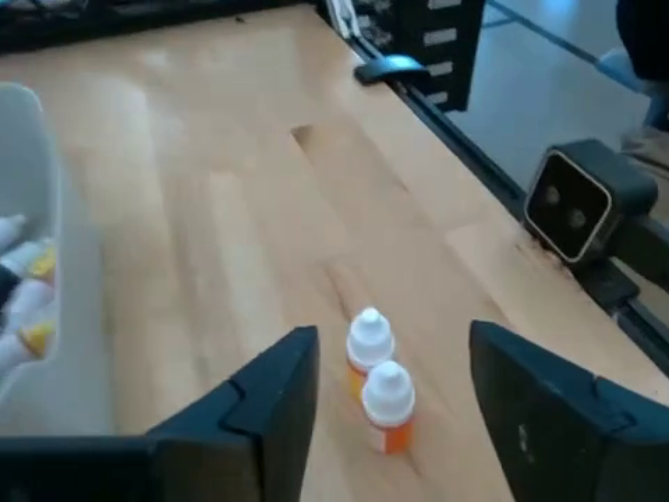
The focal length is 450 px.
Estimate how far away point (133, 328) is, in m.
0.213
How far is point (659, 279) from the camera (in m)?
0.192
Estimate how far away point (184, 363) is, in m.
0.198
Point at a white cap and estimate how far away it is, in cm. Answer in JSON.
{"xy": [371, 342], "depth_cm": 15.5}
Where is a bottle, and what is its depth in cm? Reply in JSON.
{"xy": [388, 392], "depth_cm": 14.2}
